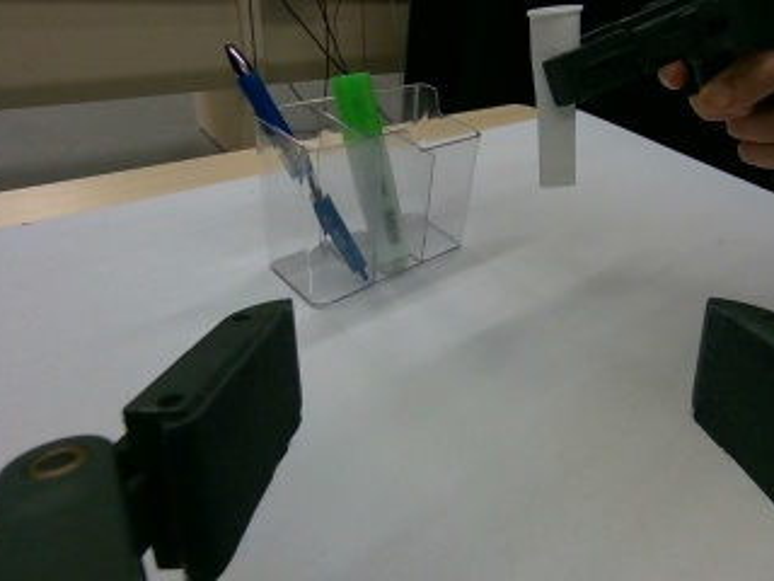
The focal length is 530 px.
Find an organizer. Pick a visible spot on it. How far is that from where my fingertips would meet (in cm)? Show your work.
Where the fingertips would meet: at (501, 325), depth ≈ 11.4 cm
Organizer: at (395, 175), depth ≈ 29.9 cm
Ahead = object depth - fingertip depth = 29.9 - 11.4 = 18.5 cm
Right of the fingertips ≈ -4.5 cm
Down from the fingertips ≈ -7.3 cm
Distance = √(ahead² + right² + down²) = √(18.5² + (-4.5)² + (-7.3)²) = 20.4 cm
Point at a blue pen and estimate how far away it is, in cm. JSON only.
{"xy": [252, 85], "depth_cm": 27.0}
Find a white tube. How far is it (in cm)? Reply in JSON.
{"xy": [557, 35], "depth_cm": 25.1}
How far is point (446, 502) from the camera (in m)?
0.224
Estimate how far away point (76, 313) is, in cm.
28.4
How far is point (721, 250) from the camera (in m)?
0.436
